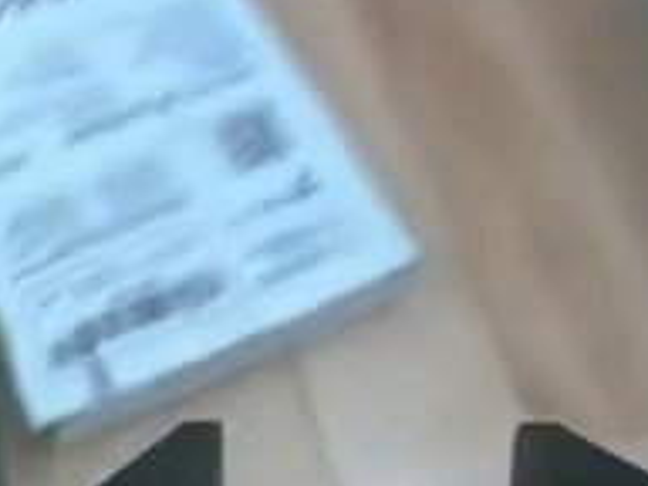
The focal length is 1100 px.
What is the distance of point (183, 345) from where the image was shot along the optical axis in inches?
8.37

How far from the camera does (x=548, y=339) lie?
24.7 cm

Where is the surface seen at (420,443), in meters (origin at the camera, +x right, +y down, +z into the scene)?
(0.020, 0.042, 0.230)

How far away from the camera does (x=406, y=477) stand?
22.6cm

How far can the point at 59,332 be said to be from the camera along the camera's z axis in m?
0.209

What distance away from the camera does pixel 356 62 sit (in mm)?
274

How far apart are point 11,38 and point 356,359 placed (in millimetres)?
103

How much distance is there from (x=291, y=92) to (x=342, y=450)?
79 mm

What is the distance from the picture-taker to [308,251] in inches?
8.96

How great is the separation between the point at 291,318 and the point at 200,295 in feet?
0.062

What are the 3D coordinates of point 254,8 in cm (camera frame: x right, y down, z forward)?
(-1.6, -5.4, 25.5)

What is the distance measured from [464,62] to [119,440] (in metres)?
0.130

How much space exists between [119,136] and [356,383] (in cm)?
7.2

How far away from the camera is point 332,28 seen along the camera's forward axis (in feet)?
0.911

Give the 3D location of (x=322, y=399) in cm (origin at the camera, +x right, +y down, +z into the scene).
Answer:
(-0.1, 3.3, 23.1)

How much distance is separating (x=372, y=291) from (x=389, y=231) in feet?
0.045

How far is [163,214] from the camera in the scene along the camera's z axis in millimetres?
225

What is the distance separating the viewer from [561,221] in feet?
0.864
